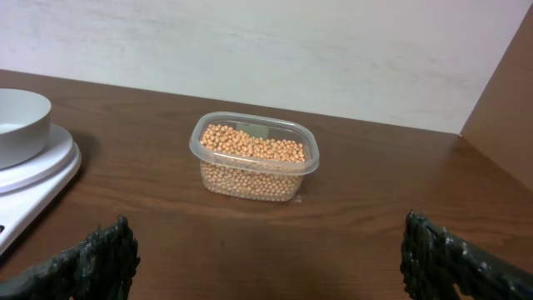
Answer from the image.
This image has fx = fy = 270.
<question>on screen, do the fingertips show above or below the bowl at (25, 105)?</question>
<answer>below</answer>
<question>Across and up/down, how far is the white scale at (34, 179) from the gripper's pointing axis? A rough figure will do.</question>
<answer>left 24 cm, then down 7 cm</answer>
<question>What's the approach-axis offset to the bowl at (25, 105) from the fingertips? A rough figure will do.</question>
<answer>24 cm</answer>
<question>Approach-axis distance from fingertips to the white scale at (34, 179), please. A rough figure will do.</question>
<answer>16 cm</answer>
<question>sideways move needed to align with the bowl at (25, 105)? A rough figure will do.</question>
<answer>left 28 cm</answer>
